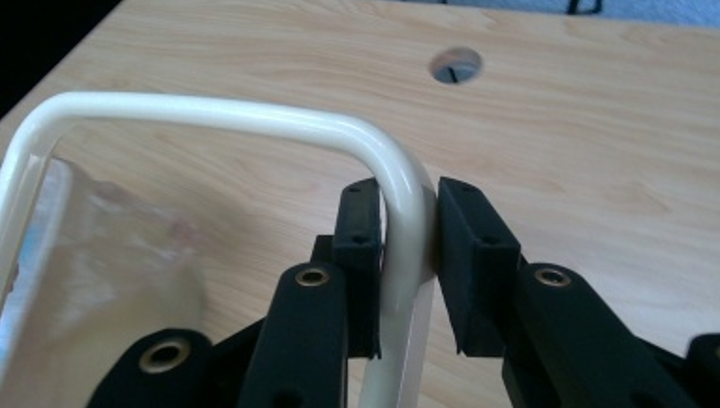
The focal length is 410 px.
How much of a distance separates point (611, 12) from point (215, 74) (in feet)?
3.688

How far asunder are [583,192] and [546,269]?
0.848ft

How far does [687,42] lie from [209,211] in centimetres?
43.8

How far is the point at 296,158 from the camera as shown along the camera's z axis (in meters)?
0.382

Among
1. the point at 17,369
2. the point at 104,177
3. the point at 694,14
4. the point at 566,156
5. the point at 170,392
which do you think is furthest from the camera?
the point at 694,14

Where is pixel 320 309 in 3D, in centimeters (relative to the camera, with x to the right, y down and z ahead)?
(-0.6, 1.6, 6.4)

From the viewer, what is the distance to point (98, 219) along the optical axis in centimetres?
22.6

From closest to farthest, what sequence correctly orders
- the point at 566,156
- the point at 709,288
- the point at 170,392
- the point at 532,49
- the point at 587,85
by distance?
the point at 170,392 → the point at 709,288 → the point at 566,156 → the point at 587,85 → the point at 532,49

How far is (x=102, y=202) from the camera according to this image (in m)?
0.235

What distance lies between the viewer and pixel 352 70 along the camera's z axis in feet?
1.381

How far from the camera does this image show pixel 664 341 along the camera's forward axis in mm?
238

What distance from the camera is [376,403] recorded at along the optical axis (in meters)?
0.088

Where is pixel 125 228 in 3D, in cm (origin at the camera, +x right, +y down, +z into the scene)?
(-13.4, 1.4, 23.5)

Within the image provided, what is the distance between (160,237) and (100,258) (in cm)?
3.8

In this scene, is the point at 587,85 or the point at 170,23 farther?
the point at 170,23

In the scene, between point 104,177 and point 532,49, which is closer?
point 532,49

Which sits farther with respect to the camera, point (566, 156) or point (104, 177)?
point (104, 177)

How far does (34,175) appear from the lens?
159 mm

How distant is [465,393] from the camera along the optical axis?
0.827 feet

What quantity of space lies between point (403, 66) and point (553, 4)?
3.599 feet

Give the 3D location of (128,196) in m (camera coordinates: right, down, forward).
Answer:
(-0.145, -0.005, 0.258)

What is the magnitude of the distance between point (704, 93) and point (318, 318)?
1.246 feet

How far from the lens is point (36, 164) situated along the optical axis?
160 mm
